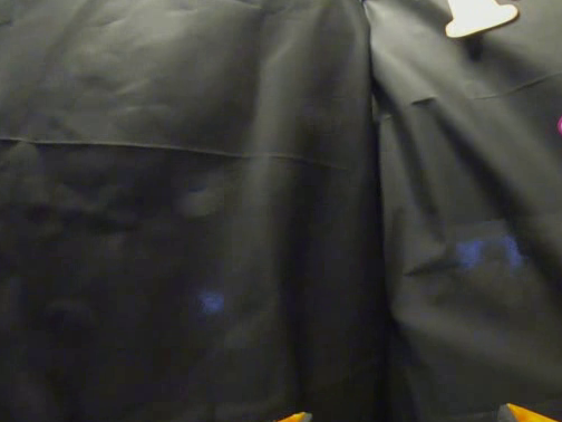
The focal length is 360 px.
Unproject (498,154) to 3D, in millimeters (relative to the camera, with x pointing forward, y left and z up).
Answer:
(573, -396, 134)

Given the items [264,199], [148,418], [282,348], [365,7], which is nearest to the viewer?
[148,418]

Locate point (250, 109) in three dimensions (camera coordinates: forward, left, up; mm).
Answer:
(563, 58, 183)

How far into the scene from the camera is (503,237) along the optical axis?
1.837 feet

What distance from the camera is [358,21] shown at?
82.5cm

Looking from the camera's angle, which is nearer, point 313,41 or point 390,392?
point 390,392

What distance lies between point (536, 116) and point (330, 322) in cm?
56.3

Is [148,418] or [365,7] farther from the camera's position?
[365,7]

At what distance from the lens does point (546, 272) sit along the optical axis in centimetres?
49.4

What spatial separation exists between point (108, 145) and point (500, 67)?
711 mm

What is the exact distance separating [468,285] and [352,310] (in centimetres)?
24.4

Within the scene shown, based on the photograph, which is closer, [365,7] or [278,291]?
[278,291]

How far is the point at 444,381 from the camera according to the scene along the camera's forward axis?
576mm

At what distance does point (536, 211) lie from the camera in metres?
0.513

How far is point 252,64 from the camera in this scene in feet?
1.948

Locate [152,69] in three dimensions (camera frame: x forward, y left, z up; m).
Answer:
(0.489, 0.215, 0.243)

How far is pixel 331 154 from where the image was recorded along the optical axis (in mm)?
627

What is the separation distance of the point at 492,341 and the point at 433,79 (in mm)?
640

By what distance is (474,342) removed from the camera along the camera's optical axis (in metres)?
0.564

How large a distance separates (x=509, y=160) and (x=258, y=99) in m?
0.467

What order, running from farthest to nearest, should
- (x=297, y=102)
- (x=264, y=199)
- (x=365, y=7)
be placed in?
(x=365, y=7) → (x=297, y=102) → (x=264, y=199)

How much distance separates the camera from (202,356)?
393 millimetres

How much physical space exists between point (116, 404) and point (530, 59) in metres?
0.912
